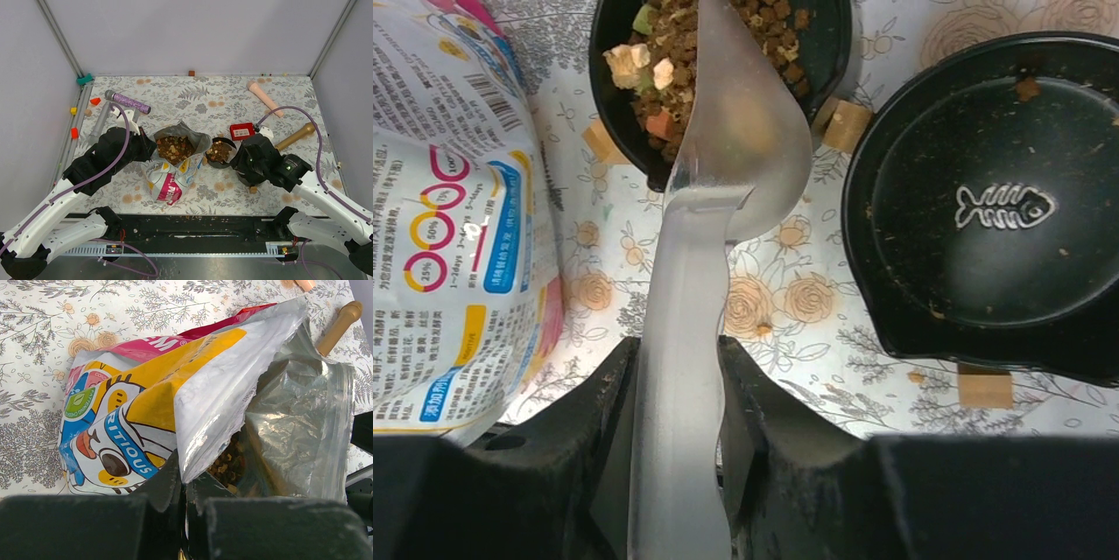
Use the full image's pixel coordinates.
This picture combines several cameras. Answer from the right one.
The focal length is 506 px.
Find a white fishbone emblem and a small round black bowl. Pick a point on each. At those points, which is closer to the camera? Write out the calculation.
White fishbone emblem: pixel (1032, 210), depth ≈ 21.0 cm
Small round black bowl: pixel (607, 30), depth ≈ 25.3 cm
Depths: 21.0 < 25.3
Closer to the camera: white fishbone emblem
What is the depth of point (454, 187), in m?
0.20
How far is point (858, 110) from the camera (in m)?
0.21
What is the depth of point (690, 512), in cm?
11.8
